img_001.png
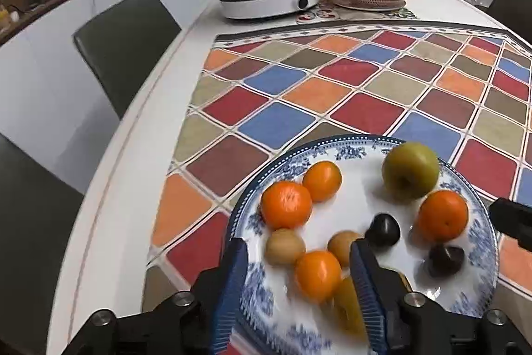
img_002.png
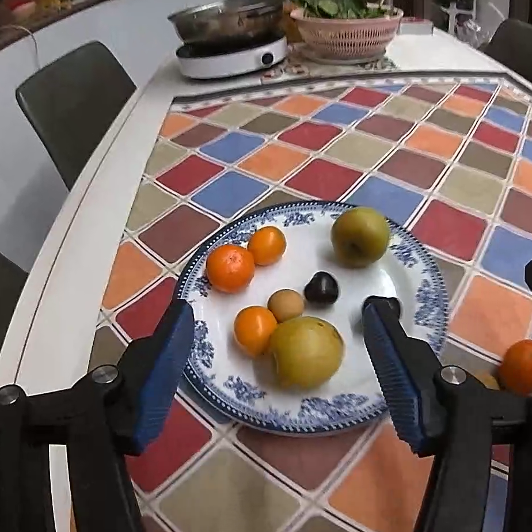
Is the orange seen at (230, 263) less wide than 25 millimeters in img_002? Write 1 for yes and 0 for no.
0

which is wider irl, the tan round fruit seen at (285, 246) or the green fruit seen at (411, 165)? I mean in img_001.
the green fruit

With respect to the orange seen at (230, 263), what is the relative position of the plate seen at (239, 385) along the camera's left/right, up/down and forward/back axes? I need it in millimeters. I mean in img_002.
right: 12 millimeters, then down: 78 millimeters, then back: 53 millimeters

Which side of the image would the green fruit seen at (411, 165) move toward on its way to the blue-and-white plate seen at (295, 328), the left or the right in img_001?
left

